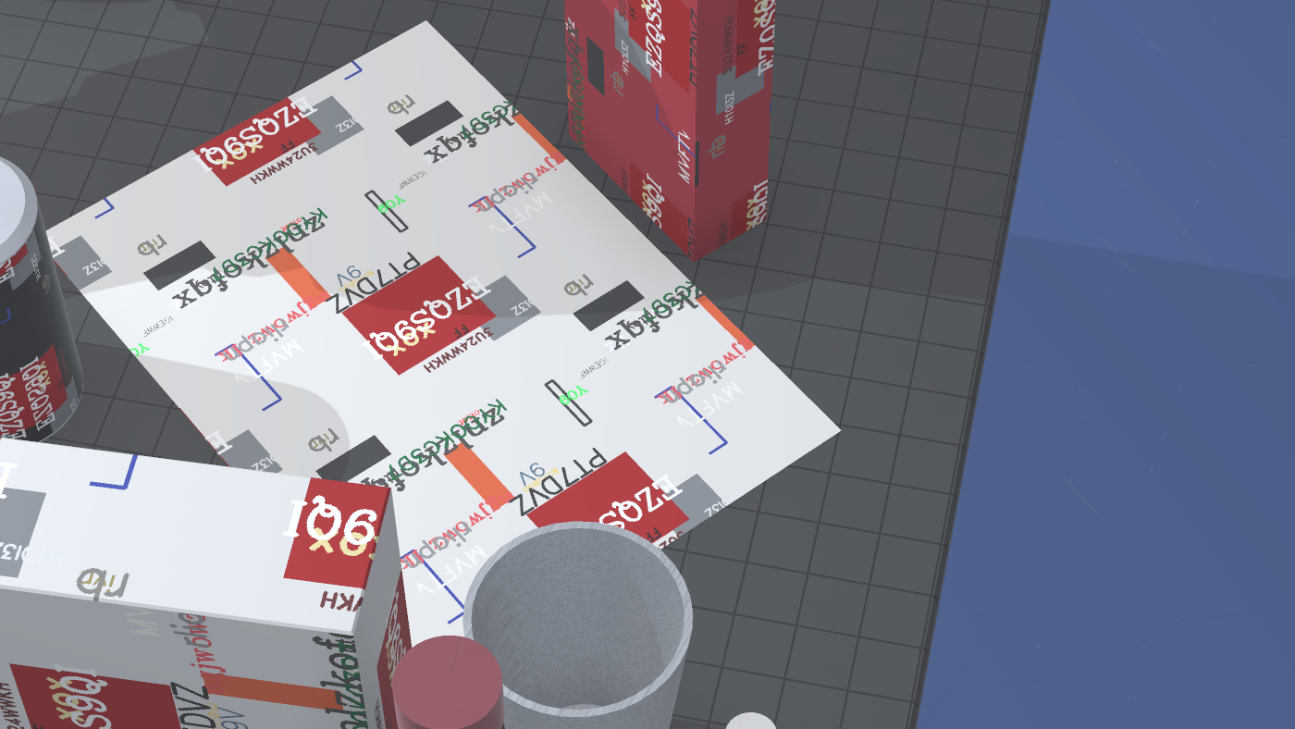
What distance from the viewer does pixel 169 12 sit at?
1366 millimetres

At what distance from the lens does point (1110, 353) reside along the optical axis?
2211 millimetres

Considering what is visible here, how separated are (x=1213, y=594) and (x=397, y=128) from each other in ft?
3.136

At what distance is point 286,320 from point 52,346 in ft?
0.370

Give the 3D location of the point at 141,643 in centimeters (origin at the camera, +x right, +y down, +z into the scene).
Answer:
(-14.8, 8.2, 86.2)

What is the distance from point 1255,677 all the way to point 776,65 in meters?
0.862

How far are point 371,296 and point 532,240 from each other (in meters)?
0.075

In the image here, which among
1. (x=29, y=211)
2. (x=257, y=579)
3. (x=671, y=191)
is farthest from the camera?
(x=671, y=191)

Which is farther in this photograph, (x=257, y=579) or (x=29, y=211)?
(x=29, y=211)

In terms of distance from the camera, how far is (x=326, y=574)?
851mm

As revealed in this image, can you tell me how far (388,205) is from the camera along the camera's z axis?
1295mm

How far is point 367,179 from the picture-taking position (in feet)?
4.280

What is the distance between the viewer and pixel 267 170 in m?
1.308

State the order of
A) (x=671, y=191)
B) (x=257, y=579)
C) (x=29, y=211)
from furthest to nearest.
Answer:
(x=671, y=191), (x=29, y=211), (x=257, y=579)

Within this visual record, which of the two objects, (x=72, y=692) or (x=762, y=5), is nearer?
(x=72, y=692)

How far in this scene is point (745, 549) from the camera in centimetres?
118.6

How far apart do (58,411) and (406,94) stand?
230 millimetres

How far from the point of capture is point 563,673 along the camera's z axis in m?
1.123

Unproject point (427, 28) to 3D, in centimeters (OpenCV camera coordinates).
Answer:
(-10.1, -15.5, 135.9)

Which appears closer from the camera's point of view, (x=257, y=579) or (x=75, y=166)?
(x=257, y=579)

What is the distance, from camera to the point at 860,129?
1.321 meters

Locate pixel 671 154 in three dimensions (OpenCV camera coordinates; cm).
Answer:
(1.0, -8.9, 123.7)

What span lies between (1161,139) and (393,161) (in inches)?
45.56
